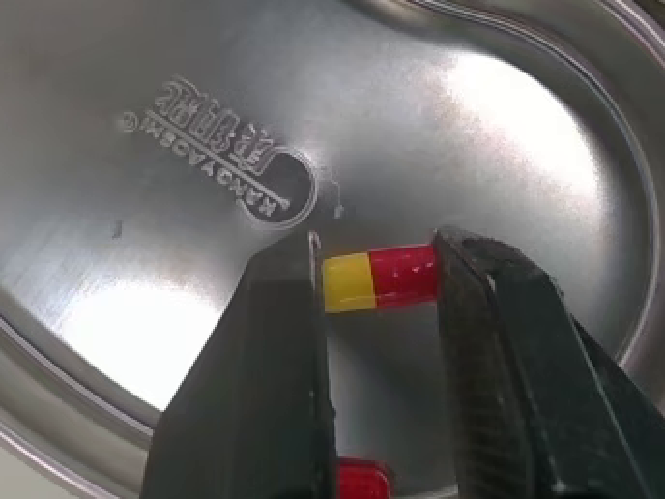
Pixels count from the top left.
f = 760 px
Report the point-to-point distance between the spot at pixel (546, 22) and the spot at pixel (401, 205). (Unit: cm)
4.2 centimeters
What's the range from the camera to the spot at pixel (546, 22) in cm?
13.3 centimeters
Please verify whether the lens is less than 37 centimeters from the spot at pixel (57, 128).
Yes
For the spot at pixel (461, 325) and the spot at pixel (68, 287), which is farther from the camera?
The spot at pixel (68, 287)
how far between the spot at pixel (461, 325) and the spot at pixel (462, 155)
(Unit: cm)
6.1 centimeters
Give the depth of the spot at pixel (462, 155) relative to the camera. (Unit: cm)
14.3 centimeters
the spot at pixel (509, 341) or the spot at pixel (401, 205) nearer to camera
The spot at pixel (509, 341)
